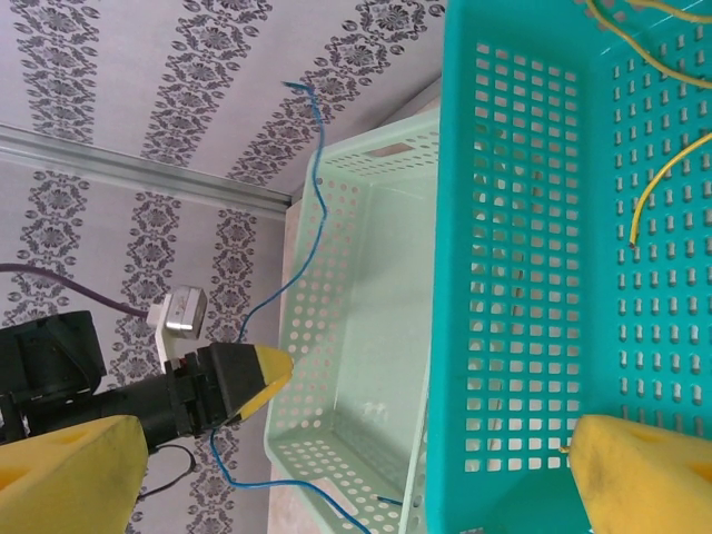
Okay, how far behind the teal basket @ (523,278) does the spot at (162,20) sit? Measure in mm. 158 mm
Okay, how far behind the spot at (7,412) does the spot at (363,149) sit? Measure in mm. 108 mm
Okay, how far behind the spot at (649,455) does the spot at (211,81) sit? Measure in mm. 428 mm
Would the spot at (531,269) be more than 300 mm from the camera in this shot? no
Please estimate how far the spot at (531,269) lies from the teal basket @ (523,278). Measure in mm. 8 mm
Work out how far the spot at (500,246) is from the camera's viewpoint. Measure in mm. 252 mm
